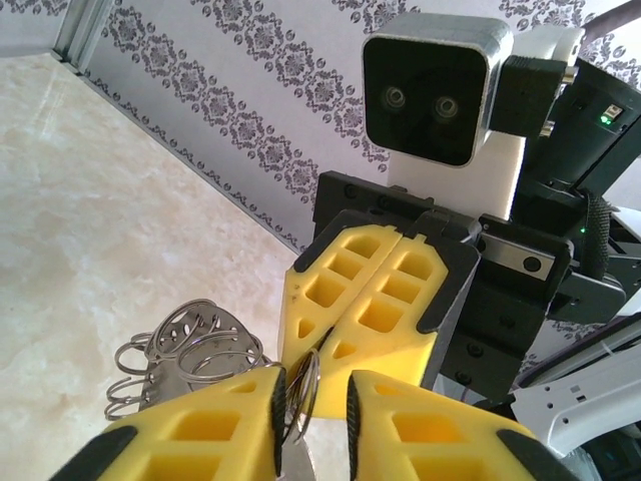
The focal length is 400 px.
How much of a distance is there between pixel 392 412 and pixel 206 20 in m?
0.661

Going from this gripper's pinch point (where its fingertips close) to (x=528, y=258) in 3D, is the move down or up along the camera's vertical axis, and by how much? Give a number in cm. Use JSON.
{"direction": "up", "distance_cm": 2.9}

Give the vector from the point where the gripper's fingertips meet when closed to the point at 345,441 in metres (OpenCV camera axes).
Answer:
(0.035, 0.190, 0.351)

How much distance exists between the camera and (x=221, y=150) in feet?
2.241

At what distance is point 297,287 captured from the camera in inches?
4.88

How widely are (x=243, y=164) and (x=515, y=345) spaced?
1.971 feet

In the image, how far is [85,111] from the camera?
53.1 centimetres

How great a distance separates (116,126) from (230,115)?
0.178 m

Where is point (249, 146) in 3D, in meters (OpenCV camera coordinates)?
(-0.109, -0.165, 0.670)

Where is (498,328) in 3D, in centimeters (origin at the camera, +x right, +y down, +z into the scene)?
(7.1, 3.2, 15.1)

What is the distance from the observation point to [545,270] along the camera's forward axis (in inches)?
5.60

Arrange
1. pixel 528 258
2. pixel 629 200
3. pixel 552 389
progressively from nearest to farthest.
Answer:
pixel 528 258 → pixel 552 389 → pixel 629 200

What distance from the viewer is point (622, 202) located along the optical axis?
23.83 inches

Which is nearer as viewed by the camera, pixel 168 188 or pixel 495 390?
pixel 495 390

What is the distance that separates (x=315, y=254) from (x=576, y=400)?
0.398 meters

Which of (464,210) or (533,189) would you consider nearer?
(464,210)

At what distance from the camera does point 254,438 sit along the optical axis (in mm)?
62

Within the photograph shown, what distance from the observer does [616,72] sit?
528 mm

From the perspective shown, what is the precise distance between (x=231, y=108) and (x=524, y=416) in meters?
0.588

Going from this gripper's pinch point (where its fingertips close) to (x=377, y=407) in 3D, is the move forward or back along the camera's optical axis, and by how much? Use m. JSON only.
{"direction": "back", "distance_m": 0.022}

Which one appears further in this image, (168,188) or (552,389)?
(168,188)

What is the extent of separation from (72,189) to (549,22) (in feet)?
2.063

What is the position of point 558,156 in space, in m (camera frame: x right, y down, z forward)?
(0.117, -0.042, 0.187)

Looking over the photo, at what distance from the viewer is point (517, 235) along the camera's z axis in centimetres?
14.8

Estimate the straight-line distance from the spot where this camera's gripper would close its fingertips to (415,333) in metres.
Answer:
0.033

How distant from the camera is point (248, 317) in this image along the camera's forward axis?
18.83 inches

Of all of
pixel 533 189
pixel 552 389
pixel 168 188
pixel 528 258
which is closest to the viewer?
pixel 528 258
